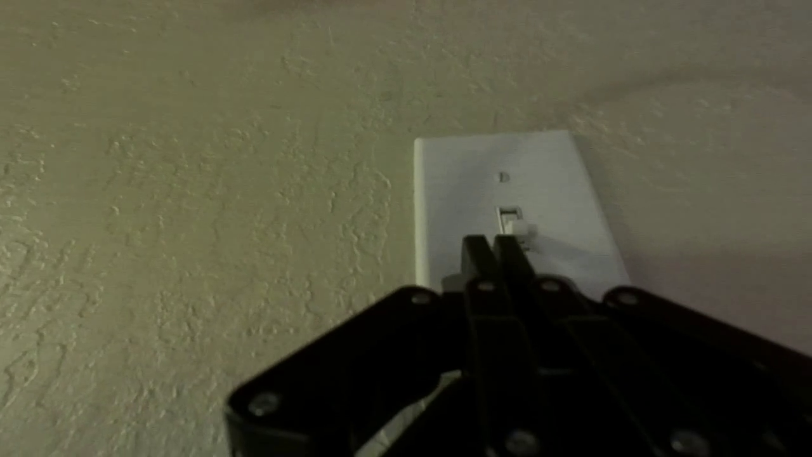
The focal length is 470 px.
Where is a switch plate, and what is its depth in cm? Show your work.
Location: (486, 200)
Opposite edges: (414, 215), (603, 213)
Span in the image = √((603 − 414)² + (215 − 213)²) = 189 px
Real span ≈ 8.2 cm
Distance from the camera = focal length × real span / span in the image = 470 × 8.2 / 189 = 20.4 cm
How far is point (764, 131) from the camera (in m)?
0.230
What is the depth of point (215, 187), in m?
0.234
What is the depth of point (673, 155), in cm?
22.4
